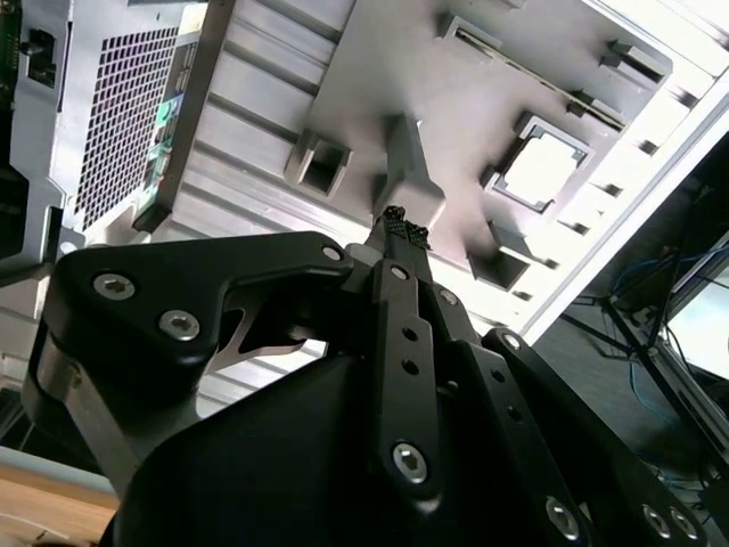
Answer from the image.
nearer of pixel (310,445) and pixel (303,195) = pixel (310,445)
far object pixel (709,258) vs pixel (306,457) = pixel (709,258)
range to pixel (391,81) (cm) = 32.4
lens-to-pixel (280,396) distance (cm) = 7.3
